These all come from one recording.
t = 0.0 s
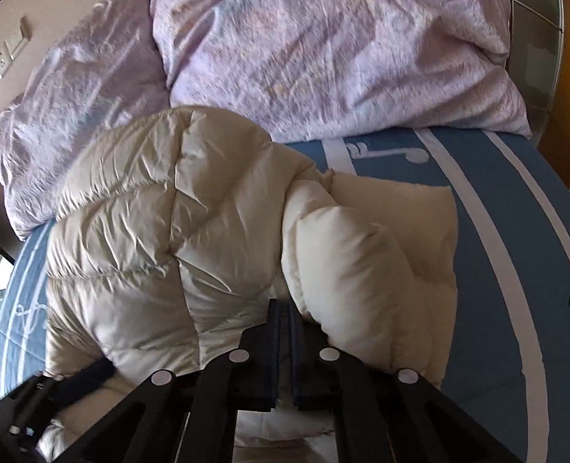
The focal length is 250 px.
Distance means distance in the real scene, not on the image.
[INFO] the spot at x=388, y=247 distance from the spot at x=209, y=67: 27.5 cm
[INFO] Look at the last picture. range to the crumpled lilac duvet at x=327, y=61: 20.0 cm
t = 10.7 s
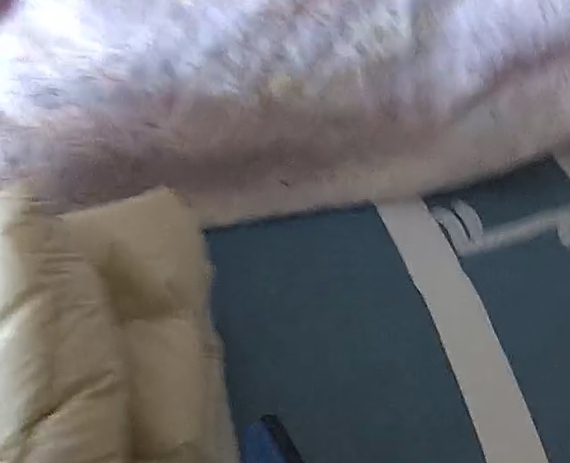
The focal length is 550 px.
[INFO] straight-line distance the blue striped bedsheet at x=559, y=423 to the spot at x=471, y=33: 18.2 cm
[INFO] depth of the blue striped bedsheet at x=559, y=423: 20.6 cm
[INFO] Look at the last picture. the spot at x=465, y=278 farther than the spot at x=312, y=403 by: 3.6 cm
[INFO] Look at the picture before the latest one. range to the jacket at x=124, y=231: 10.0 cm
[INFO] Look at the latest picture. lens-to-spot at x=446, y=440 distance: 21.2 cm
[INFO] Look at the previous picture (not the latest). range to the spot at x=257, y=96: 24.1 cm
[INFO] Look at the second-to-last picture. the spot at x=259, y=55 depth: 20.9 cm
